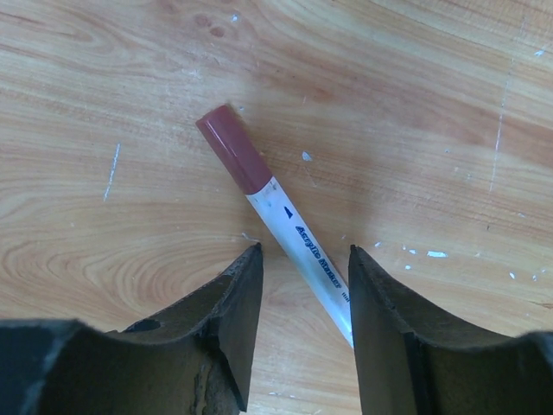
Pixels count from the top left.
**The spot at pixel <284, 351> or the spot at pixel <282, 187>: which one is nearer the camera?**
The spot at pixel <282, 187>.

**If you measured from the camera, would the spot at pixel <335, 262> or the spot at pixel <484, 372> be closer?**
The spot at pixel <484, 372>.

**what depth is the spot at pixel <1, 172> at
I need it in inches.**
5.6 in.

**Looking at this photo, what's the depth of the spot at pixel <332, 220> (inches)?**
5.8 in.

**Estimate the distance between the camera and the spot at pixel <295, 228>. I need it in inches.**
5.5 in.

